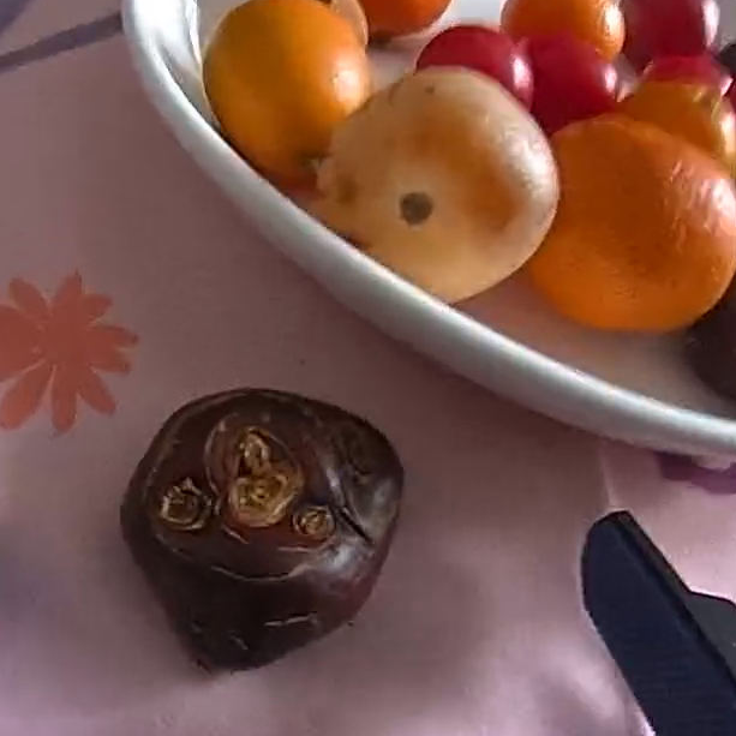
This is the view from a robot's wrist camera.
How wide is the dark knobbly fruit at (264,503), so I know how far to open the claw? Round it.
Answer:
Just about 4 cm.
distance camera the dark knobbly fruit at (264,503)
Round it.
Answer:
Approximately 10 cm.
